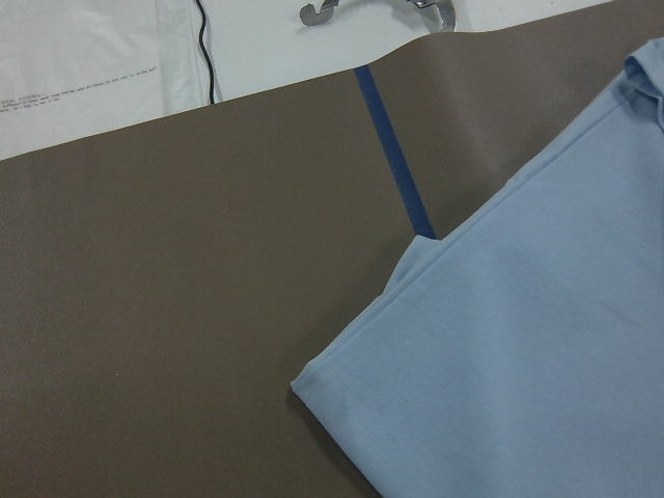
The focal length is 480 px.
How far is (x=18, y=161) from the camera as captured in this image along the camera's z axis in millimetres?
326

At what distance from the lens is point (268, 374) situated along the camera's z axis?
0.254m

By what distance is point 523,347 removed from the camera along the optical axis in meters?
0.246

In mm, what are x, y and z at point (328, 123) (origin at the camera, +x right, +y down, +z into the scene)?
(-3, -84, 317)

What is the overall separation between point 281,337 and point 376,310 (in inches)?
2.09

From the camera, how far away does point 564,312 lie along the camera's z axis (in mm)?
251

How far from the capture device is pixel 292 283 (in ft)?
0.898

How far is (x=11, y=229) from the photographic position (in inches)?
11.99

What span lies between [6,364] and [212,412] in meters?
0.123

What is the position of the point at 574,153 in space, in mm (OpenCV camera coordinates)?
(146, -60, 290)

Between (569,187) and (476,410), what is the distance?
141 mm

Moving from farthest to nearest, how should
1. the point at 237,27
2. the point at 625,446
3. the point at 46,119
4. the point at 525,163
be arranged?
1. the point at 237,27
2. the point at 46,119
3. the point at 525,163
4. the point at 625,446

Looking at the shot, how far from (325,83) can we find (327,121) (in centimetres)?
3.3

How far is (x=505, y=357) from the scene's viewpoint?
245mm

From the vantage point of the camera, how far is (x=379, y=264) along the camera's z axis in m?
0.273

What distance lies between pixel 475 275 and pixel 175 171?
7.76 inches

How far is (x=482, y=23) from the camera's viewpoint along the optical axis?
475 mm

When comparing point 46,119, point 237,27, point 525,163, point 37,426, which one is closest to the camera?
point 37,426

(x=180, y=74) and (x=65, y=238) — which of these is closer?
(x=65, y=238)

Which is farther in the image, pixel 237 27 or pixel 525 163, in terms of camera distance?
pixel 237 27

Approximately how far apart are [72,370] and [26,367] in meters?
0.027

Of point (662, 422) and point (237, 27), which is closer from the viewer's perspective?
point (662, 422)

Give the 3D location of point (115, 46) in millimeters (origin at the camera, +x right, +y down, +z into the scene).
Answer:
(-226, -214, 501)
